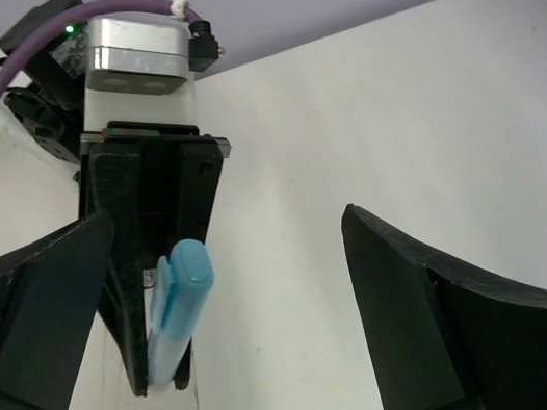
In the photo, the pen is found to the left of the gripper.
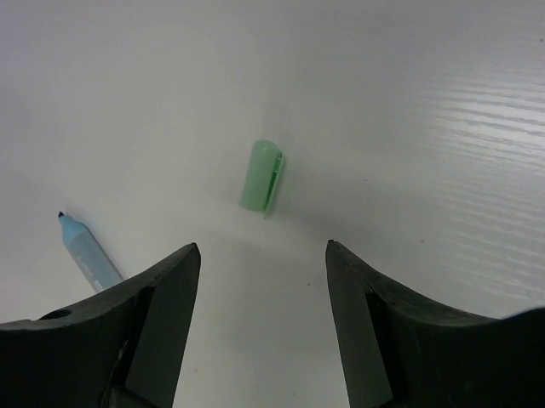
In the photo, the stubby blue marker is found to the left of the gripper.
